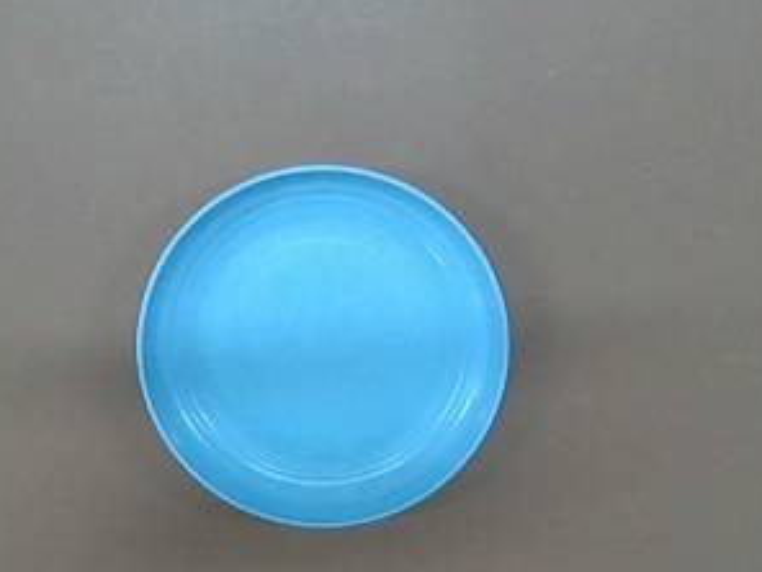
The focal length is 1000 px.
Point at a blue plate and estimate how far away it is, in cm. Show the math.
Pixel: (320, 336)
Endpoints: (194, 475), (452, 216)
Apparent size = √((452 − 194)² + (475 − 216)²) = 366 px
Real size ≈ 19.6 cm
Distance from the camera = focal length × real size ÷ apparent size = 1000 × 19.6 ÷ 366 = 53.6 cm
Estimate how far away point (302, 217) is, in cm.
52.6
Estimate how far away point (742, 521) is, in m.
0.582
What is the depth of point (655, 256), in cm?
54.0
